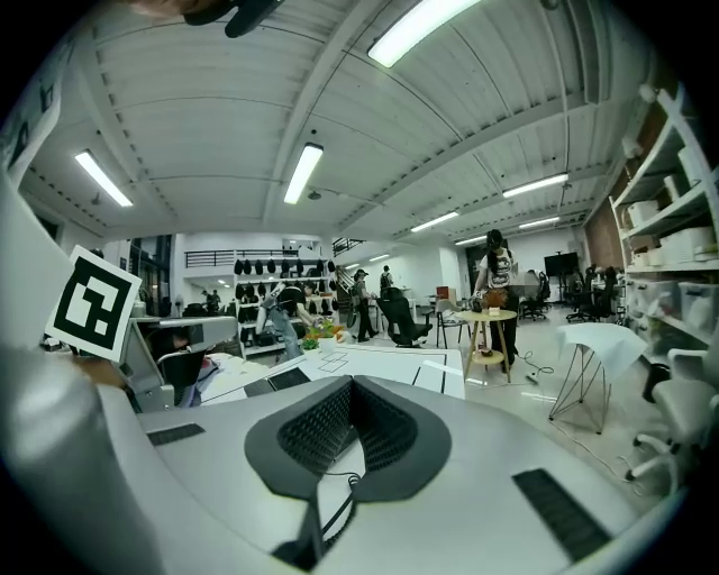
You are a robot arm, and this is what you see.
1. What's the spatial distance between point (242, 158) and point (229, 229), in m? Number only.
2.054
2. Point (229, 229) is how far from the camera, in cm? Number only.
320.4
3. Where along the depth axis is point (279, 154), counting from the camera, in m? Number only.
1.581
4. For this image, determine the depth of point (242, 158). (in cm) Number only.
167.9
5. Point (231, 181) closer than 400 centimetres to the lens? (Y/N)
Y
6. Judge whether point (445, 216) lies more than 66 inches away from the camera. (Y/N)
Y
